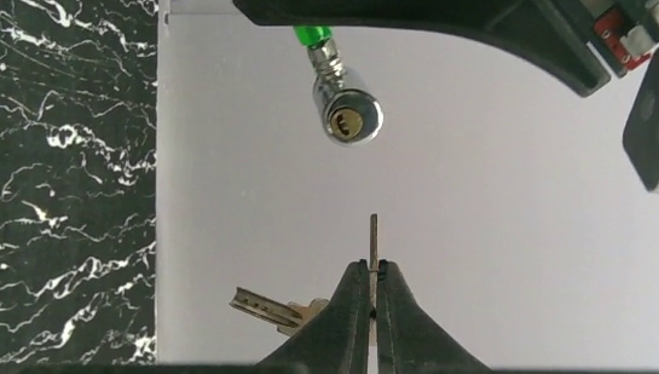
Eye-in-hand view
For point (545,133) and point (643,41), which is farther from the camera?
point (545,133)
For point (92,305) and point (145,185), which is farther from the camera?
point (145,185)
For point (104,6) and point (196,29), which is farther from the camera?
point (196,29)
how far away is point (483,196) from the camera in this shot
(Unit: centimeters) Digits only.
68.9
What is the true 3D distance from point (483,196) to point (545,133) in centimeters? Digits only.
11.6
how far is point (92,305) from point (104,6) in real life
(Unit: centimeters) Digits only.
35.8
